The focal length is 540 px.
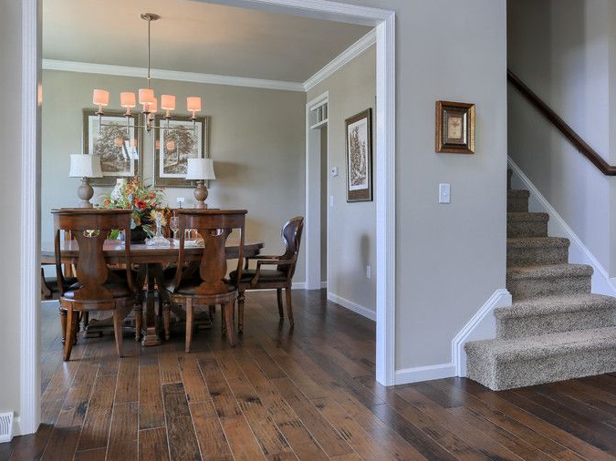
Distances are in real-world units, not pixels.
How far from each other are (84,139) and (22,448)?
4300 millimetres

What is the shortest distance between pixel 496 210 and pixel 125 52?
4.08m

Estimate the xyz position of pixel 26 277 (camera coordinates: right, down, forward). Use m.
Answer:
(-1.24, 0.20, 2.53)

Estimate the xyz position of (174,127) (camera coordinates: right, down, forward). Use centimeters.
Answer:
(-151, -119, 632)

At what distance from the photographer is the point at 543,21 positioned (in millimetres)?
4235

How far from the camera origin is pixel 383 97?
3.03m

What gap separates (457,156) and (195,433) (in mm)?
2054

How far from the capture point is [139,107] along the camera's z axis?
6.16m

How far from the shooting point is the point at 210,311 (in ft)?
15.4

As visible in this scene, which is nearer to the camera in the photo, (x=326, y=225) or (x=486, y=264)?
(x=486, y=264)

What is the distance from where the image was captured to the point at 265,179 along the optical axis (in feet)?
21.8

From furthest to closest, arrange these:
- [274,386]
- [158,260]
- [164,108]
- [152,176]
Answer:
[152,176] > [164,108] > [158,260] > [274,386]

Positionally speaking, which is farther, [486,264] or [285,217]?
[285,217]

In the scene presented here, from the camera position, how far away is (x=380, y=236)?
3105 millimetres

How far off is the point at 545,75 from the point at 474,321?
2255 mm

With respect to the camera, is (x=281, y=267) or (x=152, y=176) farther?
(x=152, y=176)

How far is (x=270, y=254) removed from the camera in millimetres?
6657

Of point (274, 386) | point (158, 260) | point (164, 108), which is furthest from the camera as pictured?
point (164, 108)

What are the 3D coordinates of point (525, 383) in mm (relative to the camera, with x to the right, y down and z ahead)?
(1230, 863, 3031)

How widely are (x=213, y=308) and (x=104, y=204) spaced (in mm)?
1736

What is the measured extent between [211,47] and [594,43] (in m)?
3.40

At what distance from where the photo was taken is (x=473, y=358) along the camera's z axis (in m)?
3.15

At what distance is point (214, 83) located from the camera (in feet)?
21.1
